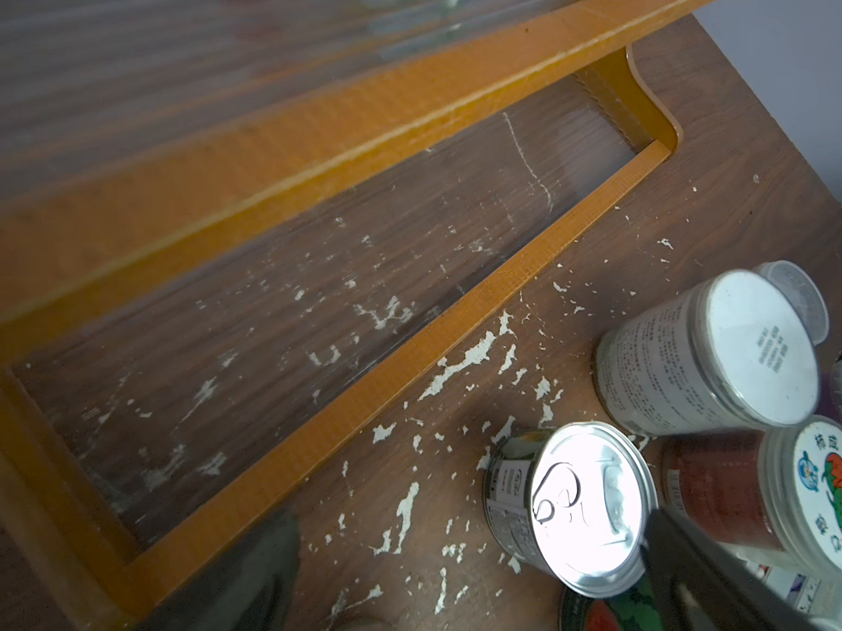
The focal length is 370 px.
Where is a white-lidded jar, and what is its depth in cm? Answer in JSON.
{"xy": [710, 363], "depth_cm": 19.2}
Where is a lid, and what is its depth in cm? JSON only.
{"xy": [595, 501], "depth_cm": 18.2}
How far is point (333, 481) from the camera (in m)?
0.200
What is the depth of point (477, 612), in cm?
20.4
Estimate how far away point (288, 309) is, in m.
0.217
